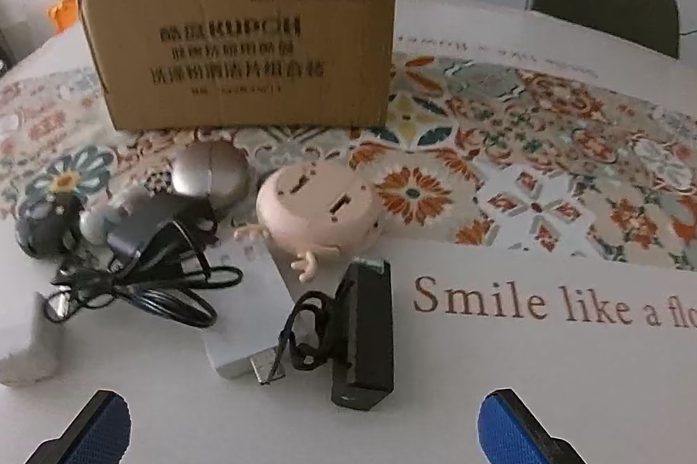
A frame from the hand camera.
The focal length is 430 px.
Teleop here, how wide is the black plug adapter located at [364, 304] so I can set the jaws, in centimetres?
about 2.5 centimetres
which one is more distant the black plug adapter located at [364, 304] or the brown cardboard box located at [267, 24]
the brown cardboard box
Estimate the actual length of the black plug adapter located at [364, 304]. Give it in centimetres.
about 7.2 centimetres
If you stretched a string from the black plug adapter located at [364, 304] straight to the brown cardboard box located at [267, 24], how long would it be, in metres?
about 0.203 metres
